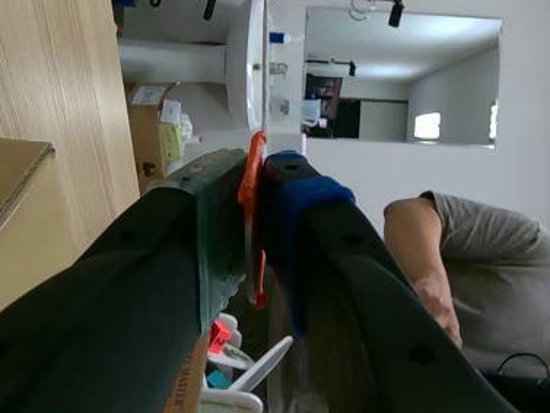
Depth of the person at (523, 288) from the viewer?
Depth: 1.022 m.
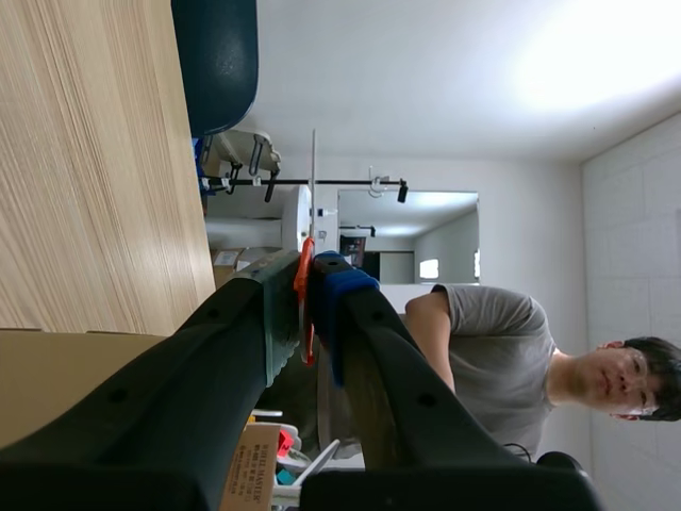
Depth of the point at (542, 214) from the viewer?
Depth: 2.561 m.
